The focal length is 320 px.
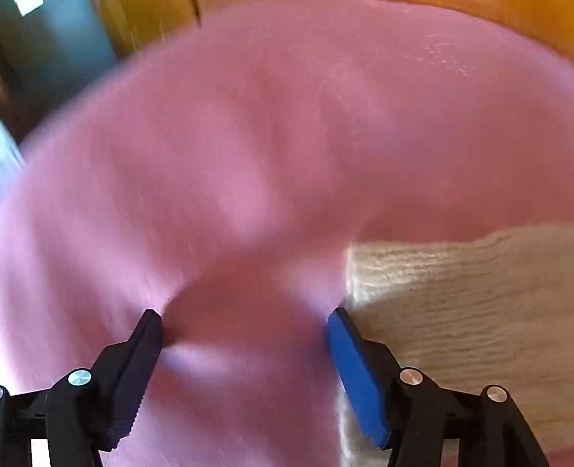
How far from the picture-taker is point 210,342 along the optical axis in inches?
4.28

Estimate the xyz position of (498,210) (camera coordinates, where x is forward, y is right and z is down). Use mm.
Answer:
(125, 101, -11)

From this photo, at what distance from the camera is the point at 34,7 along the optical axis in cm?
117.3

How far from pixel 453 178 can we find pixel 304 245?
0.270 feet

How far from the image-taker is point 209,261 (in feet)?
0.413

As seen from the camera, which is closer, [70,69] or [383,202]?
[383,202]

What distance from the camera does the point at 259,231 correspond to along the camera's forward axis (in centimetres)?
12.9

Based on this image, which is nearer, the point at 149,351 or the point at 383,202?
the point at 149,351

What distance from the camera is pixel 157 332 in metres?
0.105

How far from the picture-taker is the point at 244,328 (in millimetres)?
111

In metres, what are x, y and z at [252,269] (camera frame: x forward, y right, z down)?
(0.123, -0.013, 0.014)

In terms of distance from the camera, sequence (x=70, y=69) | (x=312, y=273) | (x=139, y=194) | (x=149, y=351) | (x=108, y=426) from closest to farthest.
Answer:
(x=108, y=426)
(x=149, y=351)
(x=312, y=273)
(x=139, y=194)
(x=70, y=69)

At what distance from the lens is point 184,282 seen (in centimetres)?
12.2

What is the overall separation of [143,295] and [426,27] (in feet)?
1.055

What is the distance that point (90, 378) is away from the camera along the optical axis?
0.064 metres

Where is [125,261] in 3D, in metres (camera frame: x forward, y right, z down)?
(0.126, -0.071, 0.012)

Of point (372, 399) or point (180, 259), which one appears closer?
point (372, 399)

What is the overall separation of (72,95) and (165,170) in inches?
92.51

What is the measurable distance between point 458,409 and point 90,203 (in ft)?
0.605

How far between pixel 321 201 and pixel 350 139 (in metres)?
0.044

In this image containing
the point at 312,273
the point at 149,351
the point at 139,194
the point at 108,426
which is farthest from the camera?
the point at 139,194

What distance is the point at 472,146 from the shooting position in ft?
0.485

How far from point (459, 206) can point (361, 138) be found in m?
0.060
